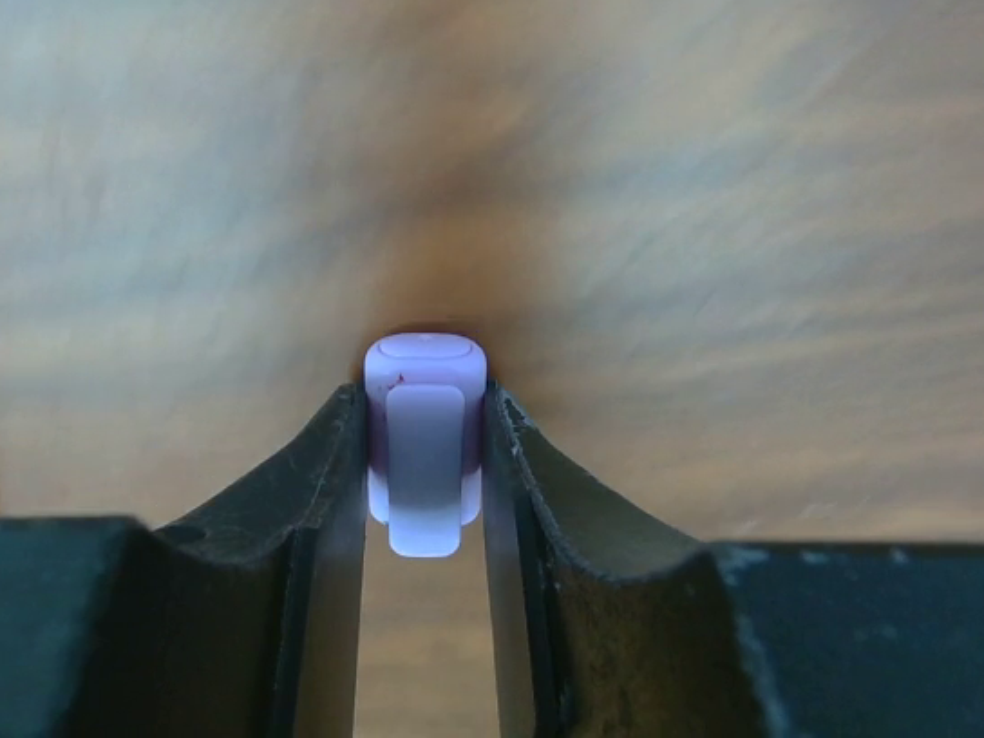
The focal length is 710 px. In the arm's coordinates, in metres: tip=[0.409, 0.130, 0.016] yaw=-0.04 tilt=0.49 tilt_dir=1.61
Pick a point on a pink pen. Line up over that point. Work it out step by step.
Pink pen: at (424, 377)
Where the gripper would land: (425, 400)
Gap right in the picture: about 0.001 m
Gap up in the picture: about 0.011 m
Picture right, in the arm's axes = (cos(yaw), sin(yaw)) = (cos(-0.04), sin(-0.04)) = (0.999, -0.040)
Picture up, in the arm's axes = (-sin(yaw), cos(yaw)) = (0.040, 0.999)
Move = gap right * picture right + gap up * picture up = 0.001 * (0.999, -0.040) + 0.011 * (0.040, 0.999) = (0.001, 0.011) m
Goal = tip + move = (0.409, 0.130) + (0.001, 0.011) = (0.410, 0.141) m
Length of the move = sqrt(0.001^2 + 0.011^2) = 0.011 m
Lined up before moving (within 0.02 m)? 0.011 < 0.02, so yes
